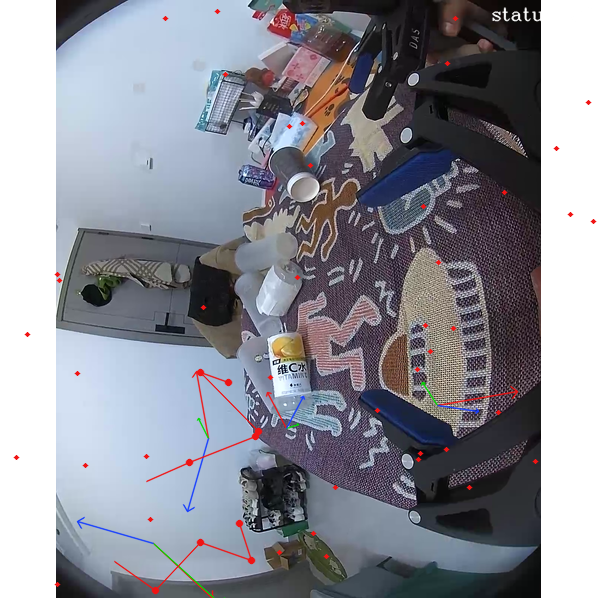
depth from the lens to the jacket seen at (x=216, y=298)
42.3 inches
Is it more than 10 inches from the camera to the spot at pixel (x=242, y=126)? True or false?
true
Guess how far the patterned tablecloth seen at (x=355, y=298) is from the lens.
12.3 inches
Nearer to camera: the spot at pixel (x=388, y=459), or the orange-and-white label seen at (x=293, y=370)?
the spot at pixel (x=388, y=459)
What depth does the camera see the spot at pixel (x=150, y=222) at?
59.1 inches
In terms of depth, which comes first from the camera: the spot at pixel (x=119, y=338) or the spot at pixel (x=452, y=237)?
the spot at pixel (x=452, y=237)
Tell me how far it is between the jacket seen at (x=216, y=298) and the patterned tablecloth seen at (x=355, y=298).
35.1 inches
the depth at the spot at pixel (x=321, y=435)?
12.7 inches
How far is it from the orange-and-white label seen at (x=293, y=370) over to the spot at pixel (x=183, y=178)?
53.3 inches
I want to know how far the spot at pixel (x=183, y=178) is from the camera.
45.3 inches
